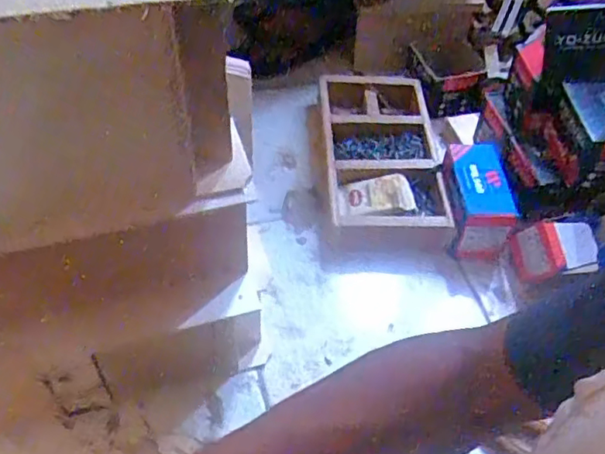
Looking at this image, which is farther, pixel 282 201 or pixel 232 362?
pixel 282 201

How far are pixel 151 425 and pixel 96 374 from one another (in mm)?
81

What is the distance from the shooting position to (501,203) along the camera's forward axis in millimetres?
763

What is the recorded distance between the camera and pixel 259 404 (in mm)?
673

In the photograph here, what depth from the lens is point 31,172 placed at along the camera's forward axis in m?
0.38

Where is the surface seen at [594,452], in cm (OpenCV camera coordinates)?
(12.6, 9.7, 25.1)

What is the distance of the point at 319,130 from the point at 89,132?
62.2 centimetres

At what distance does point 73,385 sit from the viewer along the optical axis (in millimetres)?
605

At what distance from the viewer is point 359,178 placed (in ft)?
2.79

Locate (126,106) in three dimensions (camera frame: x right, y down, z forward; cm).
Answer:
(-10.9, -7.5, 37.5)

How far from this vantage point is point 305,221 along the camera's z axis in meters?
0.86

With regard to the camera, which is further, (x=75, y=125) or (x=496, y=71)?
(x=496, y=71)

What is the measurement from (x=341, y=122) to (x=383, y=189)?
0.15 meters

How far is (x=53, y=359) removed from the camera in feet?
1.96

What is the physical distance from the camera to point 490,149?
2.694 ft

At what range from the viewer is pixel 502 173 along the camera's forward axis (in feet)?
2.57

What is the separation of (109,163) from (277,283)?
1.322 feet

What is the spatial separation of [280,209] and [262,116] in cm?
17.4

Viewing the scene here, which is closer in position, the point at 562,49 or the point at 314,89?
the point at 562,49

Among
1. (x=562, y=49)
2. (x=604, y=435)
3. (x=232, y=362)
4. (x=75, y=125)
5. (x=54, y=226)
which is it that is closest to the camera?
(x=604, y=435)

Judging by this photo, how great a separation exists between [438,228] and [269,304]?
0.795 ft

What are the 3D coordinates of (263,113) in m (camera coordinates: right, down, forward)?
(-0.061, -0.179, 0.943)

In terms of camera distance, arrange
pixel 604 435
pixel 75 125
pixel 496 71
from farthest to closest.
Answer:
pixel 496 71 > pixel 75 125 > pixel 604 435
